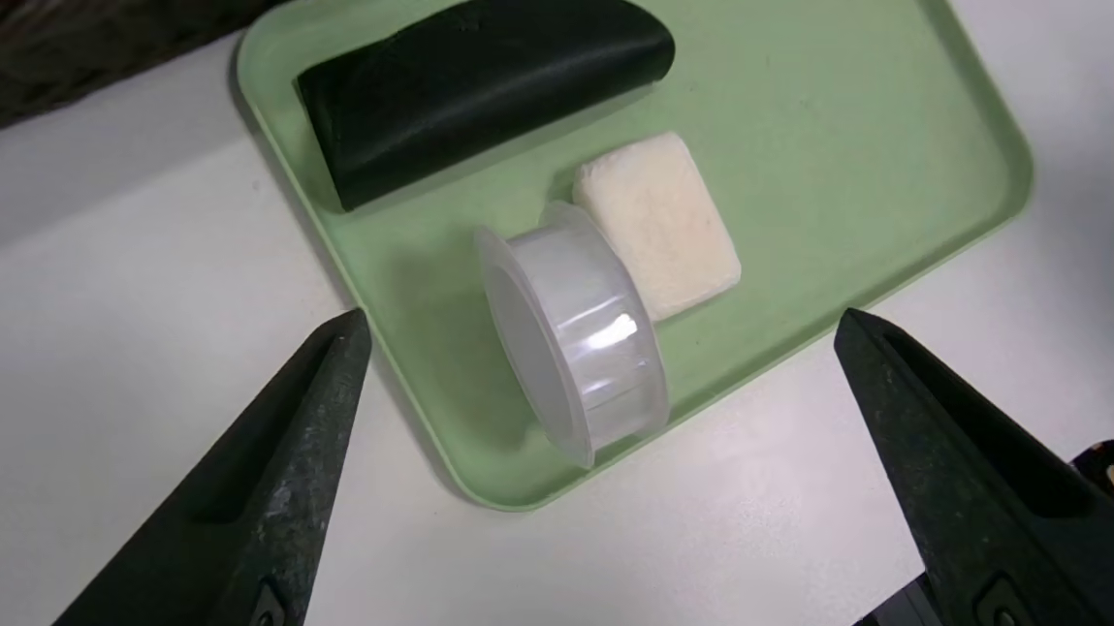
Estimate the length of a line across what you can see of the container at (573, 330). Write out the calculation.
Physical size ≈ 8.6 cm
Edge pixels: (533, 230), (620, 439)
Size in pixels = √((620 - 533)² + (439 - 230)²) = 226 px
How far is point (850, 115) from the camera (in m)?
0.353
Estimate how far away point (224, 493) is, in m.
0.078
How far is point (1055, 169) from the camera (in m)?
0.376
